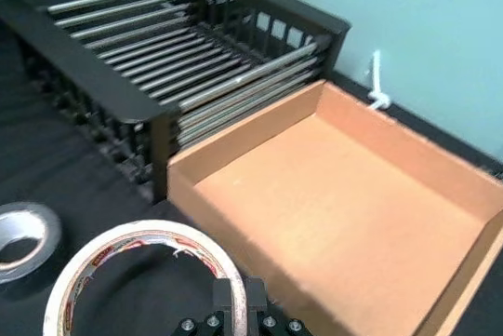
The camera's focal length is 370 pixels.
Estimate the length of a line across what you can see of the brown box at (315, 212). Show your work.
Real span ≈ 20.1 cm
Edges: (200, 143), (467, 303)
Span in pixels = sqrt((467 - 200)^2 + (303 - 143)^2) = 311 px
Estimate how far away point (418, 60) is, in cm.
40.3
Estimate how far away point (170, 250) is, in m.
0.261
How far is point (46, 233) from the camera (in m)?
0.234
